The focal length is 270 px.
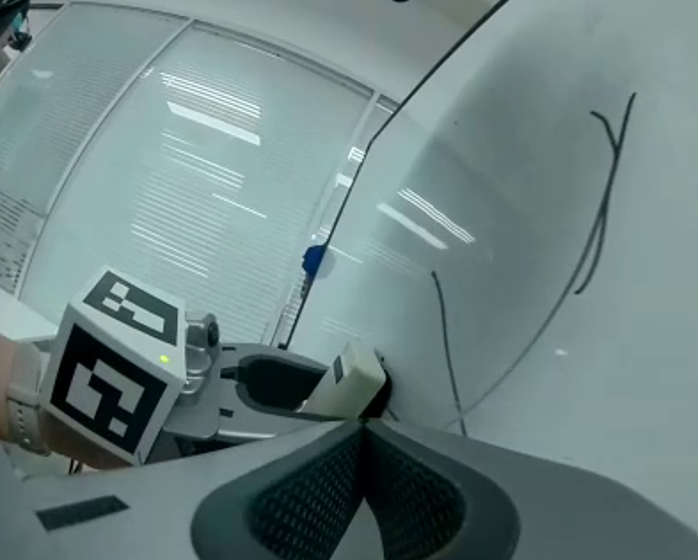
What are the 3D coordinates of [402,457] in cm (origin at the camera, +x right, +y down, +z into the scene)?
(1.6, 5.8, 7.6)

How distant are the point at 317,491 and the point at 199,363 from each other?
0.346ft

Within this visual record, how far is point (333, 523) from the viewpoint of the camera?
2.95 inches

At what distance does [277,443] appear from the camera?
0.078 metres

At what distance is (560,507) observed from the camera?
0.037 meters

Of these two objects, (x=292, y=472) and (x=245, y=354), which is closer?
(x=292, y=472)

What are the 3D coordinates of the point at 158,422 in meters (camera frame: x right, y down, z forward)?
(-0.087, 0.063, 0.100)

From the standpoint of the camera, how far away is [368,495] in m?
0.091

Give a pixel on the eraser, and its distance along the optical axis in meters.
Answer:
(343, 383), 0.168 meters

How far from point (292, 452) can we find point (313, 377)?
14.0 centimetres

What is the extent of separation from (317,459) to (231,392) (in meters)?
0.091

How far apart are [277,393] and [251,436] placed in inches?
3.47

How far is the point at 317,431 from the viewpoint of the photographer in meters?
0.092

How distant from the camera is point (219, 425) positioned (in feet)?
0.380

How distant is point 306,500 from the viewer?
0.066 metres

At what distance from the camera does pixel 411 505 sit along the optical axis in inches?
2.66

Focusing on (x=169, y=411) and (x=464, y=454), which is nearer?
(x=464, y=454)

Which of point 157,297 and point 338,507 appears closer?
point 338,507
